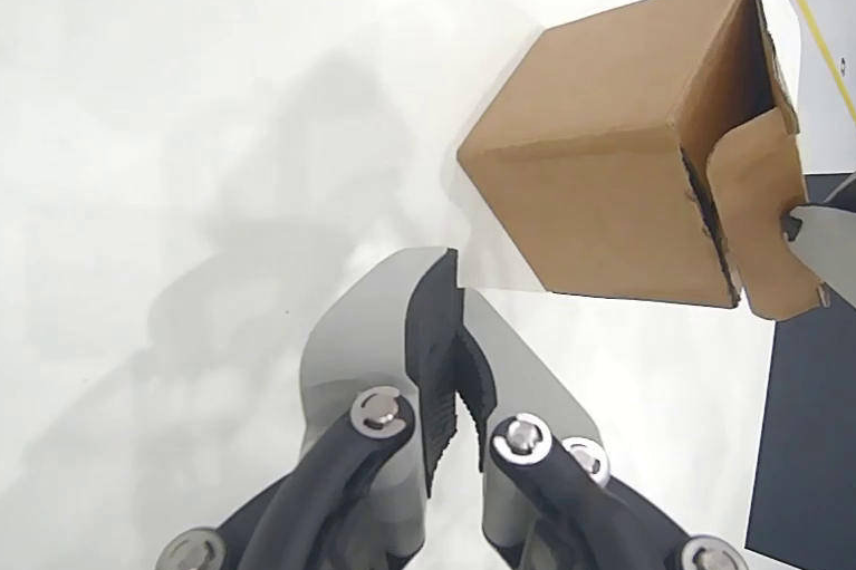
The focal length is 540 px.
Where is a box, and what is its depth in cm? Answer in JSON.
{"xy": [634, 154], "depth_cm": 14.8}
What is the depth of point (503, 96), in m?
0.196
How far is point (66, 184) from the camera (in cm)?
10.8
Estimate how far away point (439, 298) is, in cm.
10.0
